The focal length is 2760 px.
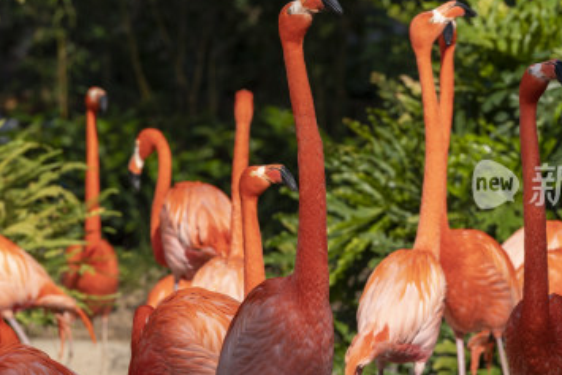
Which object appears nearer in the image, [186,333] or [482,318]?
[186,333]

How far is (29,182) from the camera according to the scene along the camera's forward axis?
16662 millimetres

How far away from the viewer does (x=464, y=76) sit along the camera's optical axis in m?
14.8

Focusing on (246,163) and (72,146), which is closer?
(246,163)

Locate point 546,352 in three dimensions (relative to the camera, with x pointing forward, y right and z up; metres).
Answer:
(8.56, 0.82, -0.51)

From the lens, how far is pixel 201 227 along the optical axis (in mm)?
12972

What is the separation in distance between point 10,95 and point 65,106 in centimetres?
733

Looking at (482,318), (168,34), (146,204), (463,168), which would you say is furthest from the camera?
(168,34)

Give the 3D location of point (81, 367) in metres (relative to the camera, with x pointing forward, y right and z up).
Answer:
(15.93, -1.15, -1.04)

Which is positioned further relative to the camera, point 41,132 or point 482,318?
point 41,132

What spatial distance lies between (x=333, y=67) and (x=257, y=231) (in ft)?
53.6

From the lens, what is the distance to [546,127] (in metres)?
14.1

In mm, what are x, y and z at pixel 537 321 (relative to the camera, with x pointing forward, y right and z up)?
(8531, 788, -414)

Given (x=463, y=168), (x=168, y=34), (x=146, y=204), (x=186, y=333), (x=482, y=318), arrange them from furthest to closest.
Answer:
1. (x=168, y=34)
2. (x=146, y=204)
3. (x=463, y=168)
4. (x=482, y=318)
5. (x=186, y=333)

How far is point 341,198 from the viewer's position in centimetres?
1441

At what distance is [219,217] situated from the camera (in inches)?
512

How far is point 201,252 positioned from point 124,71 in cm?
1318

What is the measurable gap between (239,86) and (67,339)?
11287mm

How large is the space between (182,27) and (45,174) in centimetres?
893

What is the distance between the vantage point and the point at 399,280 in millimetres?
9652

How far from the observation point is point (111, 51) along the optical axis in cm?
2601

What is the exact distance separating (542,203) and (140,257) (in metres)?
11.4

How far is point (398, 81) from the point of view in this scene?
1744 cm
